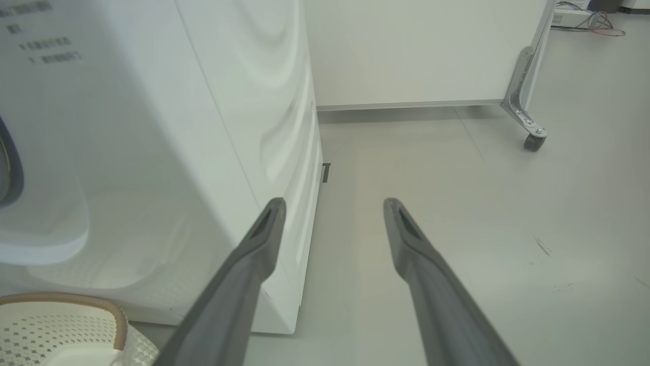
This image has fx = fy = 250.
Q1. Which one is more distant from the lens: the white panel near (x=406, y=51) or the point at (x=512, y=202)?
A1. white panel near (x=406, y=51)

Q2. Find the distance between the caster wheel near (x=533, y=140) and the camera. I need it in millimeters. Leave out the unit.
A2. 675

Q3. which one is more distant the point at (x=248, y=157) or the point at (x=530, y=167)
A3. point at (x=530, y=167)

Q4. Is it the point at (x=111, y=15) or the point at (x=145, y=139) that's closer to the camera?
A4. point at (x=111, y=15)

Q5. Say the depth of the point at (x=555, y=340). I need it in millimeters. Leave out the unit.
A5. 371

